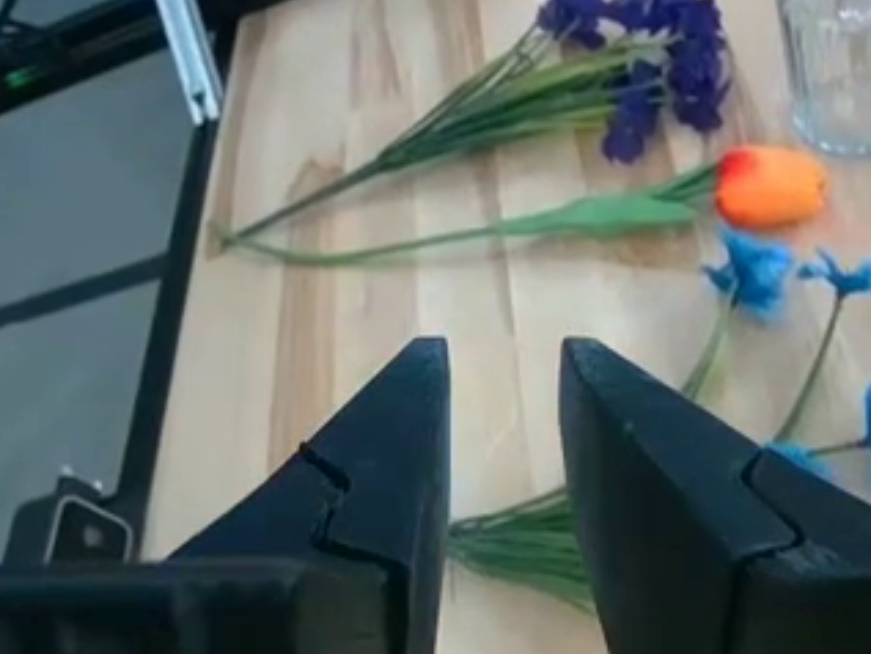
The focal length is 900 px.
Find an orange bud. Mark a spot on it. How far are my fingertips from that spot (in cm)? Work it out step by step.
Where the fingertips would meet: at (526, 385), depth ≈ 10.9 cm
Orange bud: at (767, 174), depth ≈ 36.4 cm
Forward = object depth − fingertip depth = 36.4 − 10.9 = 25.5 cm
Right of the fingertips ≈ 12.3 cm
Down from the fingertips ≈ -4.2 cm
Total distance = √(forward² + right² + down²) = √(25.5² + 12.3² + (-4.2)²) = 28.6 cm
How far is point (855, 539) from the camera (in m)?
0.059
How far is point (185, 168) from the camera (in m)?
0.579
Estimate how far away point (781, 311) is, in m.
0.355
